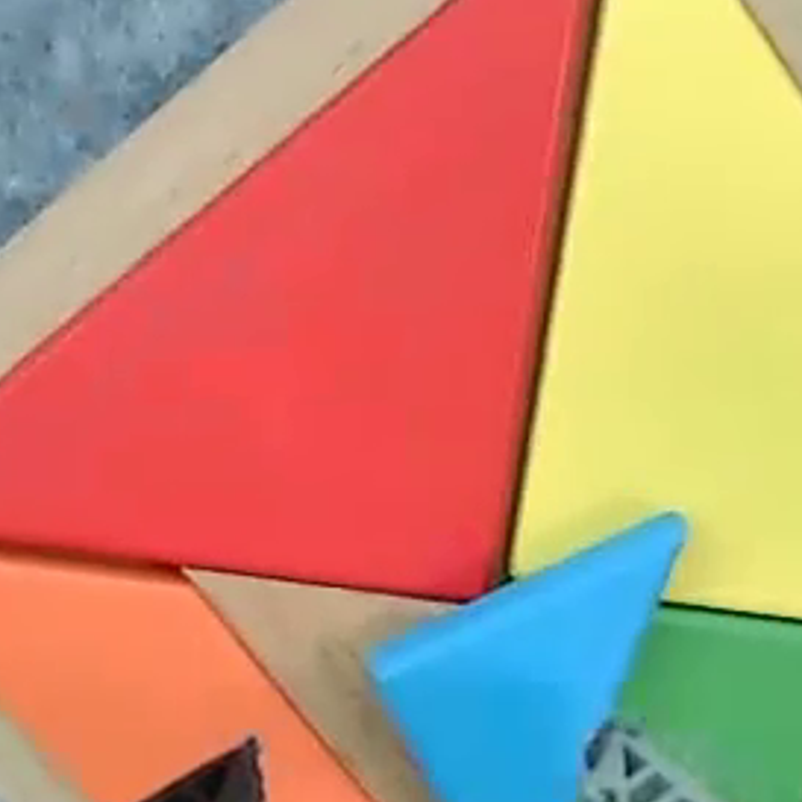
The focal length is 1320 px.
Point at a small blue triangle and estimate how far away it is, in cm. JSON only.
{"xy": [500, 688], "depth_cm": 13.2}
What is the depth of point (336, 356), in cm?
13.4
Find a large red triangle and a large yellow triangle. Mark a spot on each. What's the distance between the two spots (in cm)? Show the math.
Large red triangle: pixel (292, 398), depth ~ 13.5 cm
Large yellow triangle: pixel (756, 368), depth ~ 13.3 cm
Gap in the image plane ~ 4.6 cm
Depth gap = 13.5 - 13.3 = 0.2 cm
Distance = sqrt(gap in the image plane**2 + depth gap**2) = sqrt(4.6**2 + 0.2**2) = 4.6 cm
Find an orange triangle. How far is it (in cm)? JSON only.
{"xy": [116, 668], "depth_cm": 14.4}
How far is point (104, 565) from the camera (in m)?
0.141
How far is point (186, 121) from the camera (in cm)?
13.0
